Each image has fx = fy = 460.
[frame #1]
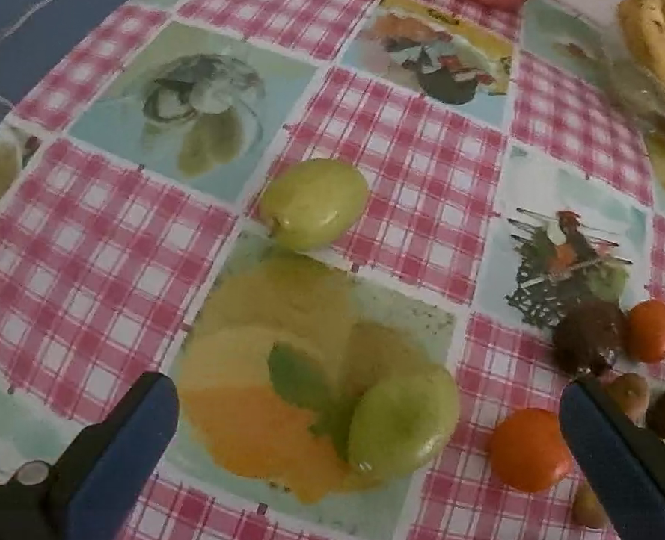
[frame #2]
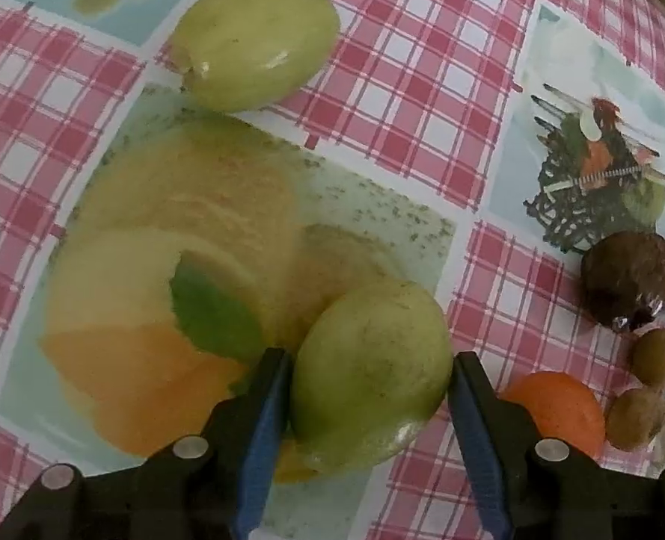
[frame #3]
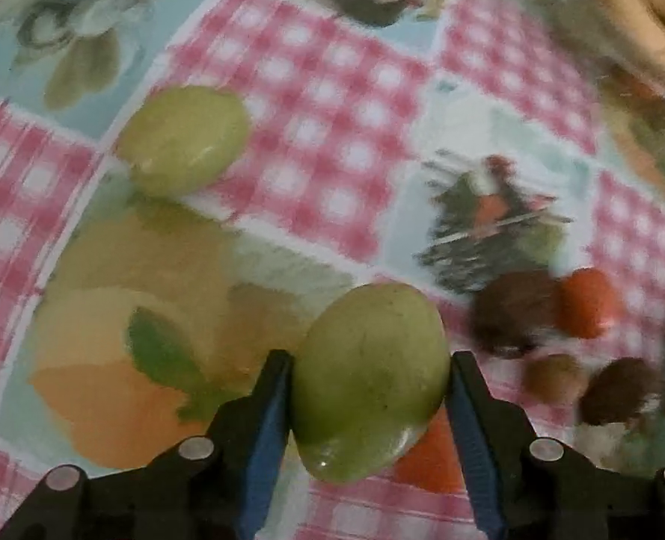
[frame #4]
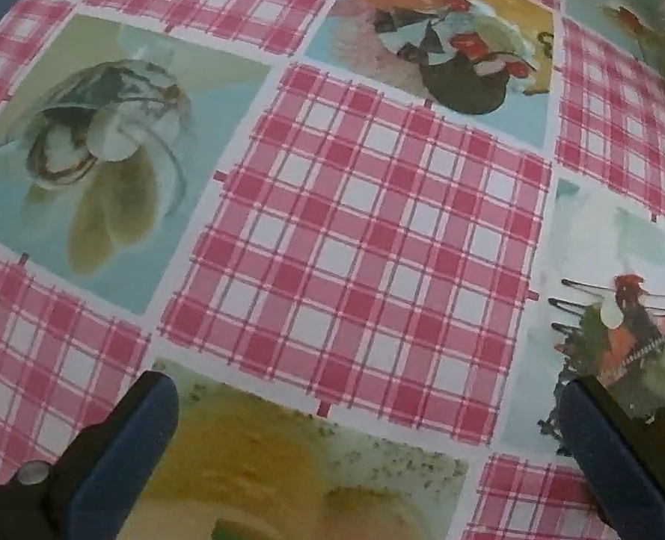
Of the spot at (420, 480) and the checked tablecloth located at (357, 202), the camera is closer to the spot at (420, 480).
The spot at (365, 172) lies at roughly 6.8 in from the camera.
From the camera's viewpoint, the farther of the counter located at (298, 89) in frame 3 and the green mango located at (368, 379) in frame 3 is the counter.
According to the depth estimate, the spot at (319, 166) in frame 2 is 5.5 in from the camera.
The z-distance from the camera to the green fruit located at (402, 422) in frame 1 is 6.5 in.
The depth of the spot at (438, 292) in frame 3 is 7.8 in.
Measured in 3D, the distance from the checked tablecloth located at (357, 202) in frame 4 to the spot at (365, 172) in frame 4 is 0.5 in.
